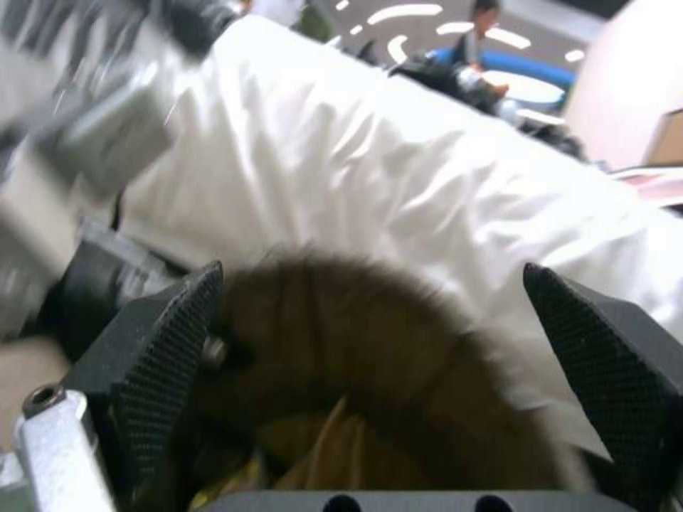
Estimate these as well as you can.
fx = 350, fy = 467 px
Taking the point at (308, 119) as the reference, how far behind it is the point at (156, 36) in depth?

7.4 centimeters

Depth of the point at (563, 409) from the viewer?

37.8 centimeters

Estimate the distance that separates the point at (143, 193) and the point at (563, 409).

61.1 centimeters

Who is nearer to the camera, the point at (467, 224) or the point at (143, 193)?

the point at (467, 224)

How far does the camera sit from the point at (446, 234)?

41.1 centimeters

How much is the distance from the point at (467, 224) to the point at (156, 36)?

50.8 centimeters

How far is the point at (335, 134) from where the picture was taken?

45.0 centimeters

